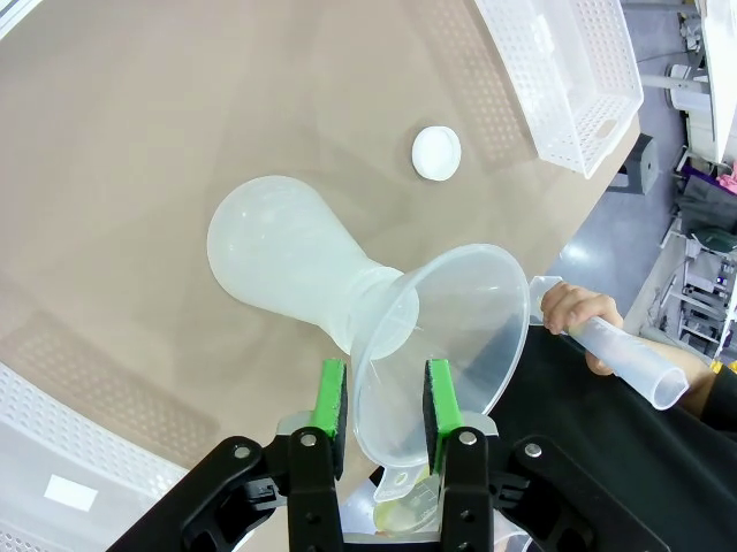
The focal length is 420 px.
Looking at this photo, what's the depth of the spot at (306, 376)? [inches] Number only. 15.6
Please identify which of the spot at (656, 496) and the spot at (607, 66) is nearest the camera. spot at (656, 496)
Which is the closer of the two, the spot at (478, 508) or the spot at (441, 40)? spot at (478, 508)
